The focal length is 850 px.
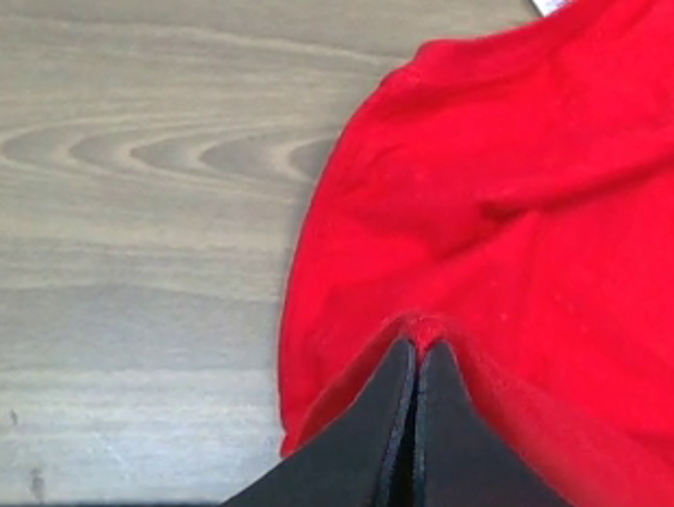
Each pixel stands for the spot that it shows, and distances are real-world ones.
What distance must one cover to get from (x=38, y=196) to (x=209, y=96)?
0.260ft

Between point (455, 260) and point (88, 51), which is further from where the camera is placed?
point (88, 51)

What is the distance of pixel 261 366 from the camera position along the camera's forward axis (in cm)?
33.6

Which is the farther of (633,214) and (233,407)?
(633,214)

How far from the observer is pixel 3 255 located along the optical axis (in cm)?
34.4

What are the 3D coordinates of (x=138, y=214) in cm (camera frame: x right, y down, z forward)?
(-7.8, -1.6, 35.3)

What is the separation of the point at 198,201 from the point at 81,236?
47 millimetres

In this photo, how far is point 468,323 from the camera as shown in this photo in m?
0.34

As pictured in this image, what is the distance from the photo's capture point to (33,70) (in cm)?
36.9

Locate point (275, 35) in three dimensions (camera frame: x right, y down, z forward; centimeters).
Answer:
(-2.6, -9.6, 38.3)

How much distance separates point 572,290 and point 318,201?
11.3 cm

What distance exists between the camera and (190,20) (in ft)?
1.25

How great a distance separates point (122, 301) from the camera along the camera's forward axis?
0.34m

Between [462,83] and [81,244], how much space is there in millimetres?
169

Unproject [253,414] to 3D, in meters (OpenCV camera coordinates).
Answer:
(-0.031, 0.061, 0.330)

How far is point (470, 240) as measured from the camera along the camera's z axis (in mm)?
351

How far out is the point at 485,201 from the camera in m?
0.35

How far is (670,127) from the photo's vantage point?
36.4cm

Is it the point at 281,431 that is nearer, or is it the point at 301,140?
the point at 281,431

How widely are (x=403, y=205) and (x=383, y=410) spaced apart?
24.4cm
